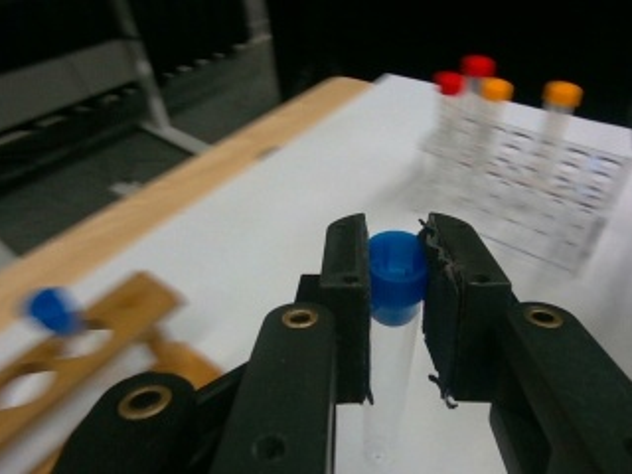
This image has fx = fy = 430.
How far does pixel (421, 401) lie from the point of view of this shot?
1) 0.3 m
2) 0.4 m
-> 1
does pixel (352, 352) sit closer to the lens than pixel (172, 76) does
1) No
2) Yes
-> 2
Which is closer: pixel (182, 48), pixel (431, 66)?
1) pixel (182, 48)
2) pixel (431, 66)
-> 2
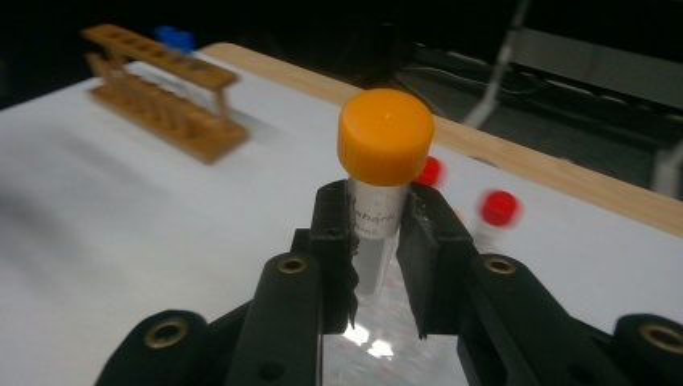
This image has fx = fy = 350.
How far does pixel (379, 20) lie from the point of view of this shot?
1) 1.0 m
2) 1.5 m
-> 2
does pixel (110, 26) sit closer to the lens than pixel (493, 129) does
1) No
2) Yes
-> 2
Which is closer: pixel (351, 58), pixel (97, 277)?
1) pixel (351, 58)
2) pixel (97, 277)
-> 2
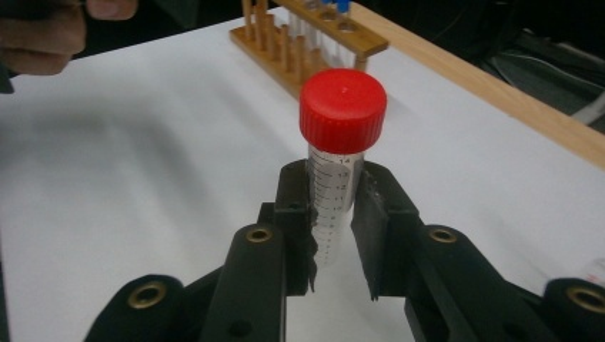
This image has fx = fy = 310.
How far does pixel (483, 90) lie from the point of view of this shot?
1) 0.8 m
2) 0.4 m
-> 2
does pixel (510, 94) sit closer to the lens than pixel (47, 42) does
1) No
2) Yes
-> 1
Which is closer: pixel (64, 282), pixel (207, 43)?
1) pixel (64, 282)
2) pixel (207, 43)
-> 1
